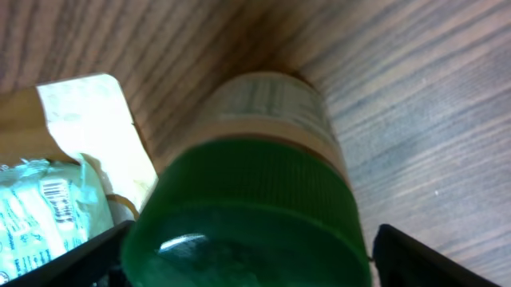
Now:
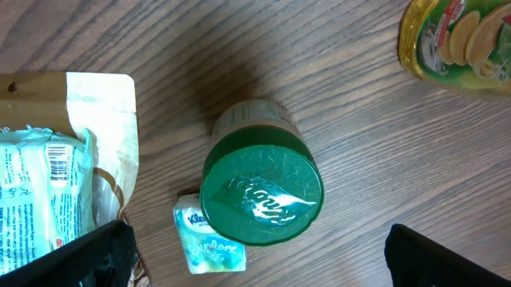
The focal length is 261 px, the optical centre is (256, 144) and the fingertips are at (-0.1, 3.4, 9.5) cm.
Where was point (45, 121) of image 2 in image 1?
[36, 152]
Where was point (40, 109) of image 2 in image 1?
[24, 139]
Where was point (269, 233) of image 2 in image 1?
out of view
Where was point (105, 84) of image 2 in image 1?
[86, 94]
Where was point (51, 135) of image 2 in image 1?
[48, 168]
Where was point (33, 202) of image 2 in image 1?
[48, 247]
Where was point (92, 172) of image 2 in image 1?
[105, 202]
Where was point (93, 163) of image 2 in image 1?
[104, 191]
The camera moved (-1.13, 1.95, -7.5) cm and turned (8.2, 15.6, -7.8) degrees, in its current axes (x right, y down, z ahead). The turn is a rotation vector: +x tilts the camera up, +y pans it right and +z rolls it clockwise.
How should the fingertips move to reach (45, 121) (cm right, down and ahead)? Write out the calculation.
Match in image 1: (36, 152)
Lens distortion: small
Corrected for the turn = (36, 152) rotated by (-8.2, -15.6, 7.8) degrees = (-131, 152)
Shift in x = -131 - 45 = -176 px
Pixels from centre = -131 - 256 = -387 px
Depth = (focal length * move right - pixels from centre * move ahead) / shift = (261 * (-1.13) - (-387) * (-7.5)) / (-176) = (-294.93 - 2902.5) / (-176) = -3197.43 / (-176) = 18.2 cm
Right of the camera ~ -15.0 cm
Down from the camera ~ -1.6 cm
Offset = (right, down, depth) - fingertips = (-15.0, -1.6, 18.2) - (-0.1, 3.4, 9.5) = (-14.9, -5.0, 8.7) cm
Between the fingers? no
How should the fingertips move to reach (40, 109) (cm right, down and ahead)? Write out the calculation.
Match in image 1: (24, 139)
Lens distortion: small
Corrected for the turn = (24, 139) rotated by (-8.2, -15.6, 7.8) degrees = (-147, 132)
Shift in x = -147 - 40 = -187 px
Pixels from centre = -147 - 256 = -403 px
Depth = (focal length * move right - pixels from centre * move ahead) / shift = (261 * (-1.13) - (-403) * (-7.5)) / (-187) = (-294.93 - 3022.5) / (-187) = -3317.43 / (-187) = 17.7 cm
Right of the camera ~ -14.9 cm
Down from the camera ~ -2.4 cm
Offset = (right, down, depth) - fingertips = (-14.9, -2.4, 17.7) - (-0.1, 3.4, 9.5) = (-14.8, -5.8, 8.2) cm
Between the fingers? no
